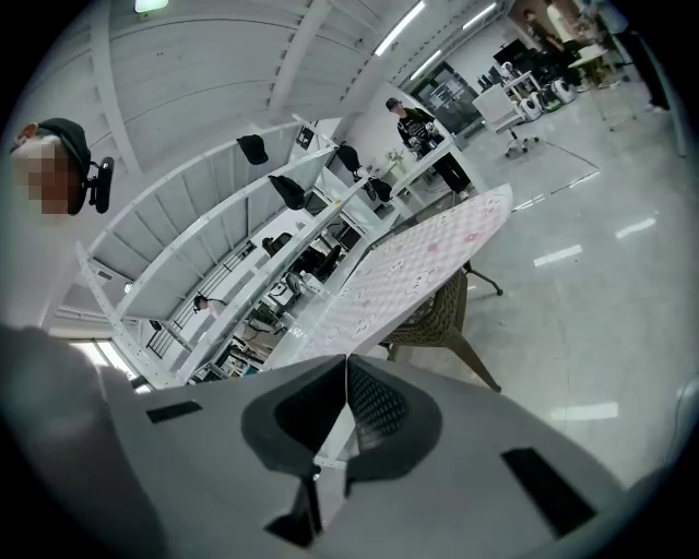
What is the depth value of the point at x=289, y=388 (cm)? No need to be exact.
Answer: 6
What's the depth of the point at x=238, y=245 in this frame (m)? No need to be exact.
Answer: 1.21
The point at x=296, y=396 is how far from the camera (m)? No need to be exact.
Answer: 0.06
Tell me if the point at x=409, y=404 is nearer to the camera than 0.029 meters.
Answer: No.
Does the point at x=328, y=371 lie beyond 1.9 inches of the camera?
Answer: Yes.
